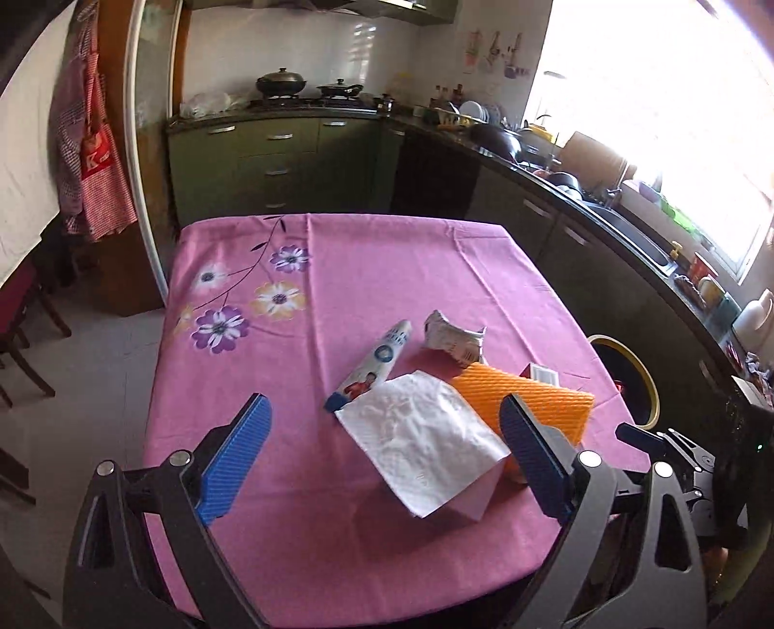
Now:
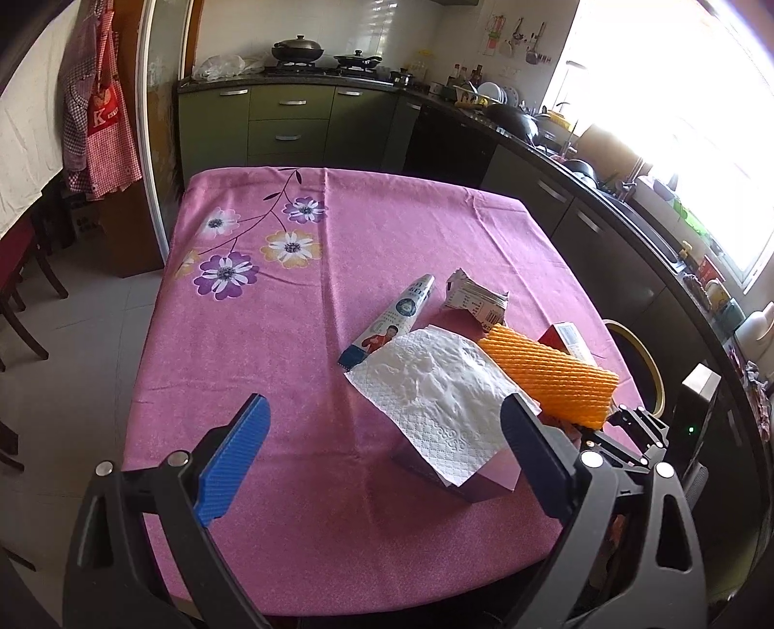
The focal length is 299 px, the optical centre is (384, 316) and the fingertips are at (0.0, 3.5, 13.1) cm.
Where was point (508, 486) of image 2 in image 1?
[475, 517]
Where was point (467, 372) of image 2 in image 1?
[442, 417]
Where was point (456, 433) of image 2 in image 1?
[426, 471]
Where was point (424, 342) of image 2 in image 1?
[408, 387]
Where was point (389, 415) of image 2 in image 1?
[368, 454]
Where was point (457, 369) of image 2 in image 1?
[432, 414]
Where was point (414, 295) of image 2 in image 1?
[391, 341]
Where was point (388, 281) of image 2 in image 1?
[368, 328]
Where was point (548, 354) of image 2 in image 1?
[520, 390]
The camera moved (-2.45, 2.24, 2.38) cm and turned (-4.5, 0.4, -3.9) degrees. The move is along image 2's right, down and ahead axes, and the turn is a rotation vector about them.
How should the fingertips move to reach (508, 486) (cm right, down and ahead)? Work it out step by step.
Same point in image 1: (475, 517)
Lens distortion: too large to triangulate
Depth by eye ≈ 15.3 cm
Right of the camera ≈ 7.8 cm
Down from the camera ≈ 10.7 cm
Offset = (right, down, depth) - fingertips = (7.8, 10.7, 15.3) - (0.0, 3.5, 13.1) = (7.8, 7.2, 2.2) cm
If I closed now, would that point be between the fingertips? no
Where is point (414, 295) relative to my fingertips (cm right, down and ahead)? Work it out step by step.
Same point in image 1: (391, 341)
Lens distortion: small
Without the rotation = (391, 341) rotated by (4.5, -0.4, 3.9) degrees = (388, 318)
Parallax in x = 388 - 414 = -26 px
Pixels from centre = 388 - 384 = 4 px
Depth = (focal length * move right - pixels from centre * move ahead) / parallax = (299 * (-2.45) - 4 * 2.38) / (-26) = (-732.55 - 9.52) / (-26) = -742.07 / (-26) = 28.5 cm
Right of the camera ≈ 3.0 cm
Down from the camera ≈ -2.1 cm
Offset = (right, down, depth) - fingertips = (3.0, -2.1, 28.5) - (0.0, 3.5, 13.1) = (3.0, -5.6, 15.4) cm
If I closed now, would that point be between the fingertips? no
